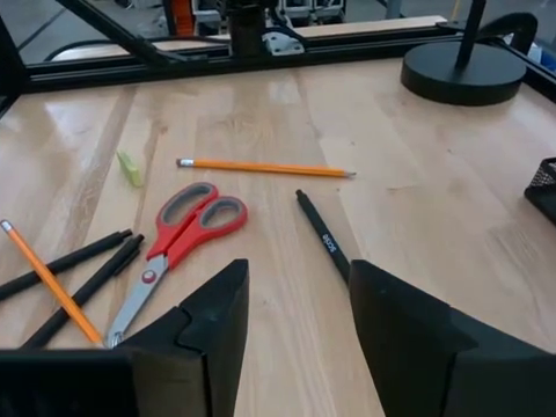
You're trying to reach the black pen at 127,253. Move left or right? Should be left.
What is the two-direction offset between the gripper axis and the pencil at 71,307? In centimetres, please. The alignment correction needed for the pencil at 71,307 in gripper coordinates is 14.6 centimetres to the left and 10.0 centimetres down.
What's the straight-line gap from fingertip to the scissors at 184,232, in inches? Around 8.8 inches, I'd say.
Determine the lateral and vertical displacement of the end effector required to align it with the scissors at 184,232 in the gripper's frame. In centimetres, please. The alignment correction needed for the scissors at 184,232 in gripper coordinates is 7.7 centimetres to the left and 7.4 centimetres down.
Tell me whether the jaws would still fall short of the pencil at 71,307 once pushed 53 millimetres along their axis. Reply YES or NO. YES
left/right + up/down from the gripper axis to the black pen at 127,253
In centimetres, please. Shift 12.2 centimetres to the left and 8.6 centimetres down.
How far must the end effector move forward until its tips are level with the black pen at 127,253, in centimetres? Around 18.1 centimetres to go.
